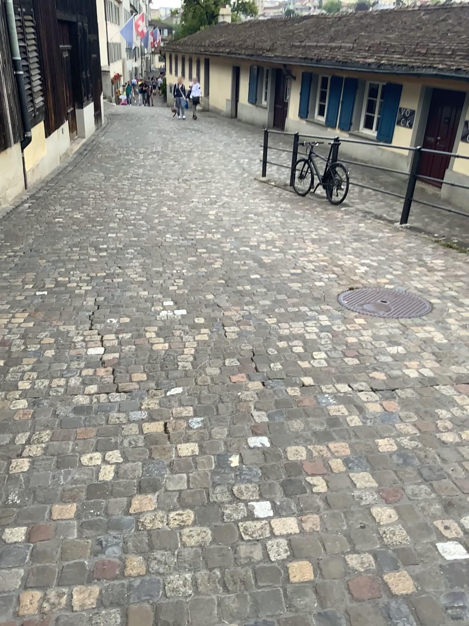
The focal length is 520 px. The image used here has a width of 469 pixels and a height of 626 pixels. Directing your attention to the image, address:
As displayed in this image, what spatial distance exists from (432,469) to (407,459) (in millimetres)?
104

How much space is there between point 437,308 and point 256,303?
4.63ft

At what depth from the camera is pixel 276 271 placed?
4691 millimetres

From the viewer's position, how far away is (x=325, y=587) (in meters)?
1.65

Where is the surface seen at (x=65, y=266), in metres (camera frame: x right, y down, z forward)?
(-1.50, -0.36, 4.65)

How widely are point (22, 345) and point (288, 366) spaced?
1.69 metres

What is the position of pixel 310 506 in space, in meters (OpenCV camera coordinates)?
(0.29, 0.76, 1.98)

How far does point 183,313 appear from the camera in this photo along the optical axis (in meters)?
3.84

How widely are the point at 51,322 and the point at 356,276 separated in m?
2.64

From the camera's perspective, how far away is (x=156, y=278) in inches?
175

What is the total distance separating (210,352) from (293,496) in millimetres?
1339

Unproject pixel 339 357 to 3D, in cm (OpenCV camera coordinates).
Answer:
(65, 31, 318)

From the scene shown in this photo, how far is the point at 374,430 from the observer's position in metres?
2.44

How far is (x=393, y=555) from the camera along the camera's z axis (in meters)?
1.76

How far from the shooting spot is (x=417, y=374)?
9.72 ft

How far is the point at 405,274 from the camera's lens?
16.0 ft

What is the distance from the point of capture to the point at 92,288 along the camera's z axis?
4230 mm

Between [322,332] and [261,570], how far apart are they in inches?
80.0
